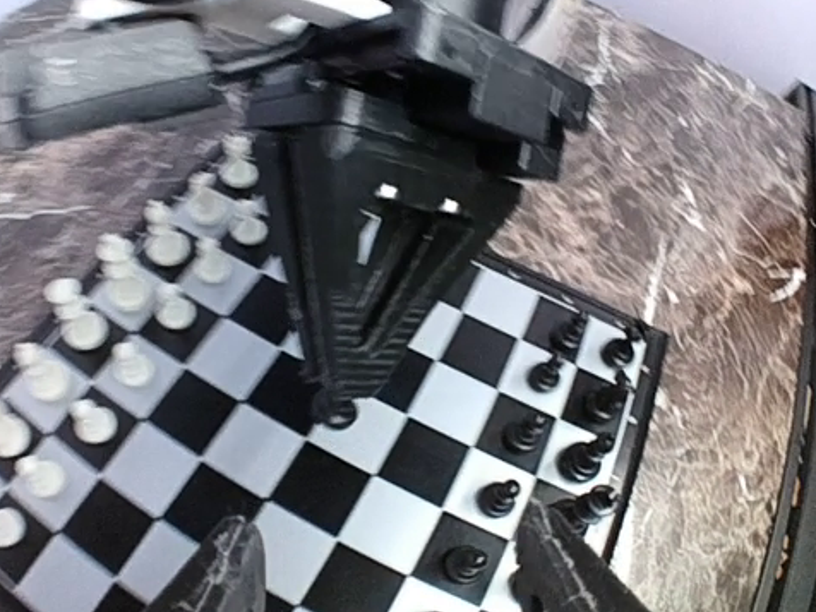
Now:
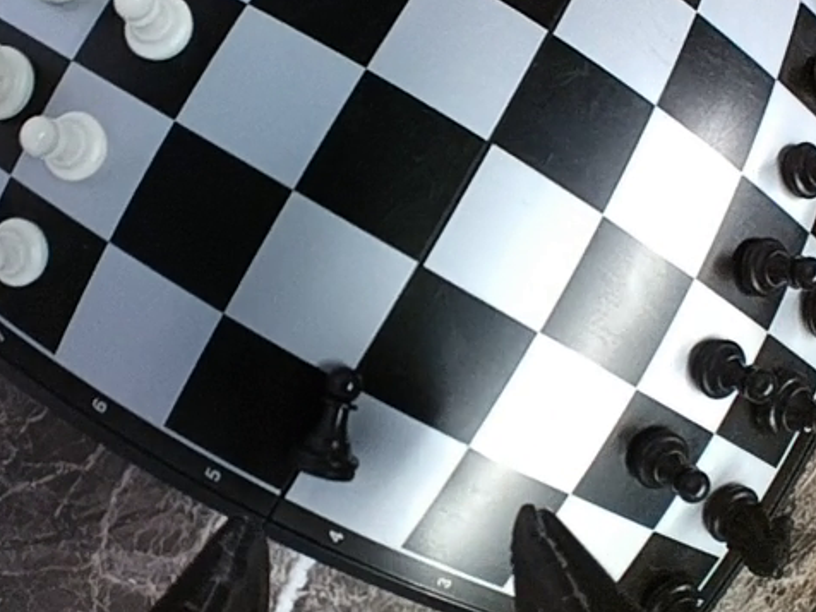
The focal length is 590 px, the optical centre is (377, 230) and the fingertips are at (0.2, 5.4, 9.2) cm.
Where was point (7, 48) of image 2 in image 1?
[17, 419]
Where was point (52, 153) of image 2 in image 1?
[33, 478]
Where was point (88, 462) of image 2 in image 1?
out of view
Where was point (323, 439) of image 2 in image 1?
out of view
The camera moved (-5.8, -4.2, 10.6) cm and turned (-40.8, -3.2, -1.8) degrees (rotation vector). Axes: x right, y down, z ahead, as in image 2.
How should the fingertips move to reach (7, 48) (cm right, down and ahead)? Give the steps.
Match in image 1: (17, 419)
Lens distortion: too large to triangulate
Depth by eye ≈ 11.6 cm
Right of the camera ≈ -8.8 cm
Down from the camera ≈ -4.3 cm
Offset = (right, down, depth) - fingertips = (-8.8, -4.3, 11.6) - (0.2, 5.4, 9.2) = (-9.0, -9.7, 2.4) cm
Would the fingertips close on that exact spot? no
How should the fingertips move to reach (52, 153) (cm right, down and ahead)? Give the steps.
Match in image 1: (33, 478)
Lens distortion: too large to triangulate
Depth by eye ≈ 10.9 cm
Right of the camera ≈ -6.8 cm
Down from the camera ≈ -1.6 cm
Offset = (right, down, depth) - fingertips = (-6.8, -1.6, 10.9) - (0.2, 5.4, 9.2) = (-7.0, -7.0, 1.7) cm
Would the fingertips close on that exact spot? no
